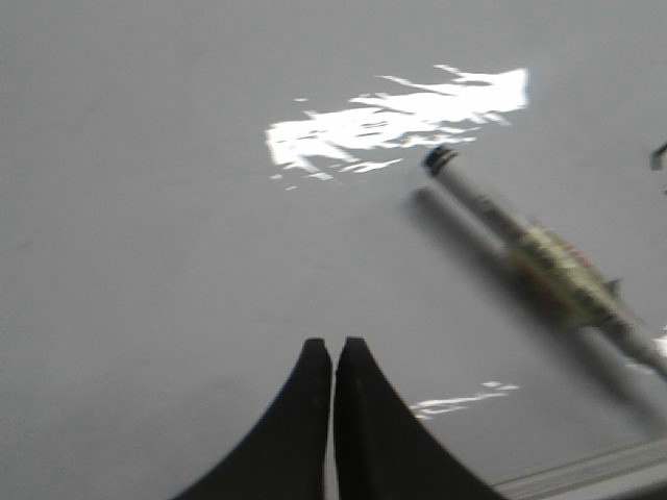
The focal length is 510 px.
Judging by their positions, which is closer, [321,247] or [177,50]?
[321,247]

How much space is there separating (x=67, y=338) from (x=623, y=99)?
0.290 metres

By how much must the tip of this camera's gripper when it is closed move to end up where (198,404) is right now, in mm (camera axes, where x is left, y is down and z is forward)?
(54, 38, 92)

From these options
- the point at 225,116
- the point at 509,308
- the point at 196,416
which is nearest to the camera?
the point at 196,416

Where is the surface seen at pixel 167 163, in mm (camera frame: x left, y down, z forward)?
(78, -31, 240)

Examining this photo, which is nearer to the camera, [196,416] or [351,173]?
[196,416]

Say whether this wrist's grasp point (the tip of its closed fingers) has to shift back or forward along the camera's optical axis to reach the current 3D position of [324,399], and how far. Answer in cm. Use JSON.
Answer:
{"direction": "back", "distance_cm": 2.9}

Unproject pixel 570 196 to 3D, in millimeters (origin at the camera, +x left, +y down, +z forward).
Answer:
(-114, -16, 250)

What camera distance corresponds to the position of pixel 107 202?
23.2 cm

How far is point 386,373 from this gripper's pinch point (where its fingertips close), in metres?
0.107

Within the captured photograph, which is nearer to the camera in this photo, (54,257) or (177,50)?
(54,257)

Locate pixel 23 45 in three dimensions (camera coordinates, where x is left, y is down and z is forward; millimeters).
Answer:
(152, -90, 254)

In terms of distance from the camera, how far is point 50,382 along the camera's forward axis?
0.207 meters

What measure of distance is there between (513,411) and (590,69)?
183mm

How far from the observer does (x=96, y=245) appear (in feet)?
0.741

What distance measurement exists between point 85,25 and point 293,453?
26.1cm

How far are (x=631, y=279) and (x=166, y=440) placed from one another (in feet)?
0.701

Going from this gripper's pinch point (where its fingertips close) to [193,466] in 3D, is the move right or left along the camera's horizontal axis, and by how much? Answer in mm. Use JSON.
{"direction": "left", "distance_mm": 54}

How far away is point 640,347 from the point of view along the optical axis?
0.691ft

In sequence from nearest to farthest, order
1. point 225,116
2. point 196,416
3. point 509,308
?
point 196,416, point 509,308, point 225,116

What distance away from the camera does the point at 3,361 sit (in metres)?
0.209

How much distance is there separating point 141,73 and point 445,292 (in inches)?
7.09

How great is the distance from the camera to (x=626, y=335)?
209 millimetres

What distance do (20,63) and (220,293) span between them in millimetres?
152

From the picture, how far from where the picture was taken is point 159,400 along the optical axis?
20.8 cm

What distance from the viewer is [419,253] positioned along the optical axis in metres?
0.235

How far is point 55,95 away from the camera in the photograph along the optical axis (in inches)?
9.72
